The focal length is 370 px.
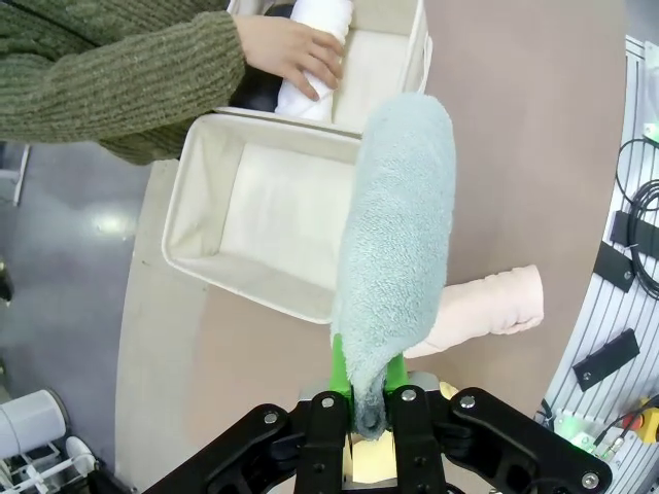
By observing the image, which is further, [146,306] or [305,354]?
[146,306]

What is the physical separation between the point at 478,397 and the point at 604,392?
744 mm

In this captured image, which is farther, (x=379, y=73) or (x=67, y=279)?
(x=67, y=279)

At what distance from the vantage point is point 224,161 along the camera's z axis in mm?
569

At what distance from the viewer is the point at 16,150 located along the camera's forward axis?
7.477 ft

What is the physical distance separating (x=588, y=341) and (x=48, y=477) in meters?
3.132

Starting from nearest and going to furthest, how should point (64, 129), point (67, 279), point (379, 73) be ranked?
point (64, 129) → point (379, 73) → point (67, 279)

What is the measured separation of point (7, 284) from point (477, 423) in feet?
11.790

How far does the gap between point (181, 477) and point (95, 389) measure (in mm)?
2586

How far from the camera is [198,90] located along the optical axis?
40.1 centimetres

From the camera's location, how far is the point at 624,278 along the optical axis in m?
0.546

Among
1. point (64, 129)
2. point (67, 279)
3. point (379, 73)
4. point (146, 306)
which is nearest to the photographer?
point (64, 129)

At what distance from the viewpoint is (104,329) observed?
1.941 meters

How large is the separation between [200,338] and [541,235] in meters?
0.601

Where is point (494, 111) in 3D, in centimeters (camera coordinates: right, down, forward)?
(25.1, -20.8, 49.2)

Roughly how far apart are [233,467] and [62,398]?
3059 millimetres

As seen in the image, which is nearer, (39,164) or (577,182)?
(577,182)

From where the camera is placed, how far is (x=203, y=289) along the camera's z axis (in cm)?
167.4

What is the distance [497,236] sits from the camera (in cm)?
50.2

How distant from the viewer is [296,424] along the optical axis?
10.3 centimetres

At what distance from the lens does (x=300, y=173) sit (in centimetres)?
57.9

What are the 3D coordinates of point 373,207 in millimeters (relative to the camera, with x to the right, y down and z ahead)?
(17, -16, 132)

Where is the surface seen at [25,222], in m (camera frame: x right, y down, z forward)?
(-2.351, -0.221, 2.228)
